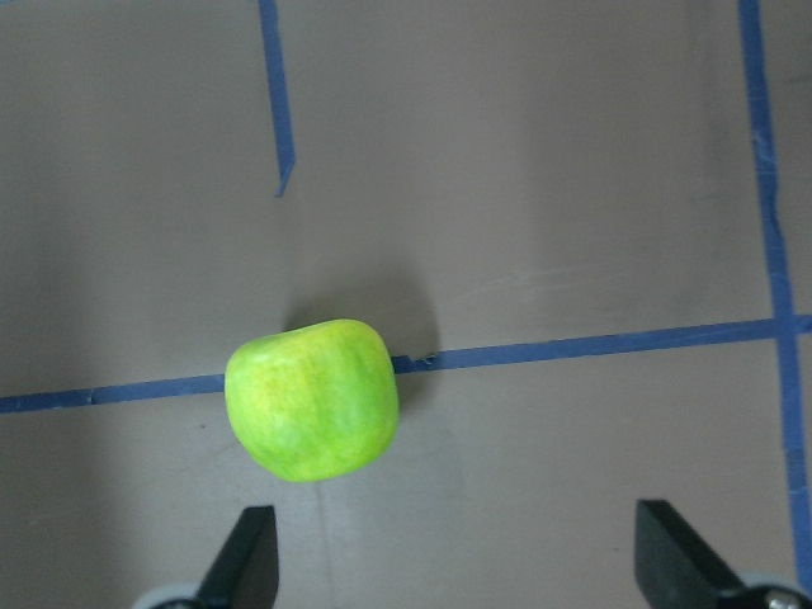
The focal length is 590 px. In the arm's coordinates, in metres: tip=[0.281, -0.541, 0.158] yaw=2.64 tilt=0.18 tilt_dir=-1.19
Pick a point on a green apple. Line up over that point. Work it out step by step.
Green apple: at (311, 393)
Going straight down, the gripper lands at: (472, 411)
Offset right in the image ≈ -0.067 m
Offset up in the image ≈ 0.020 m
Image right, in the arm's axes = (cos(yaw), sin(yaw)) = (cos(2.64), sin(2.64)) = (-0.877, 0.481)
Image up, in the arm's axes = (-sin(yaw), cos(yaw)) = (-0.481, -0.877)
Move = offset right × image right + offset up × image up = -0.067 × (-0.877, 0.481) + 0.020 × (-0.481, -0.877) = (0.049, -0.050) m
Goal = tip + move = (0.281, -0.541) + (0.049, -0.050) = (0.330, -0.591) m
Length of the move = √(0.049² + (-0.050)²) = 0.070 m
Lined up already (within 0.02 m)? 0.070 ≥ 0.02, so no
